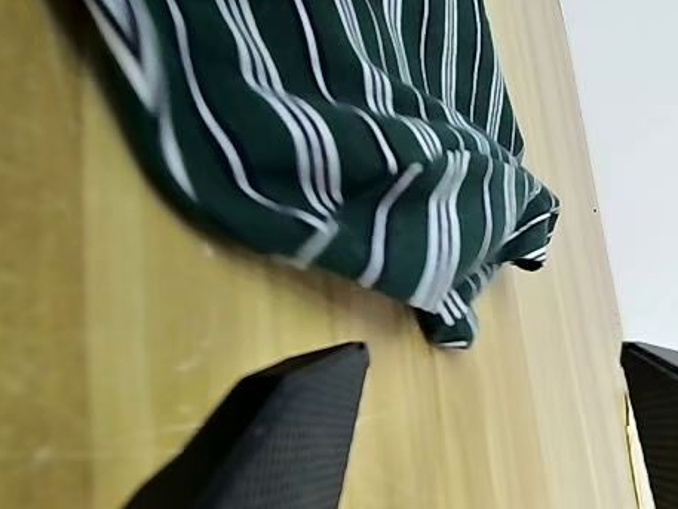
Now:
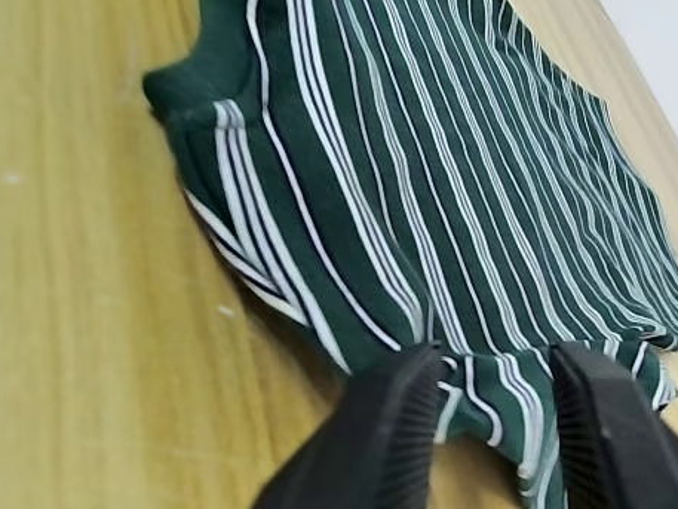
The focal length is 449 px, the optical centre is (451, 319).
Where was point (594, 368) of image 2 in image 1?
on the gripper
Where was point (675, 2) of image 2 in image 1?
[620, 48]
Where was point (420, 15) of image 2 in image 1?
out of view
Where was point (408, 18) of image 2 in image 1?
out of view
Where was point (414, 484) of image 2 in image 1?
on the gripper
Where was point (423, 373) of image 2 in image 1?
on the gripper
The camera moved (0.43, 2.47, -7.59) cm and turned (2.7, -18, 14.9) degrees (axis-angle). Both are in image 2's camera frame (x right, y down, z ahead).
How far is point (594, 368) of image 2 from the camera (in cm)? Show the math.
In image 1: it moves with the camera, so can't triangulate
Depth by eye ≈ 8.0 cm
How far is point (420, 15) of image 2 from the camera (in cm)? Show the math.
In image 1: out of view, so can't triangulate
Depth by eye ≈ 27.8 cm
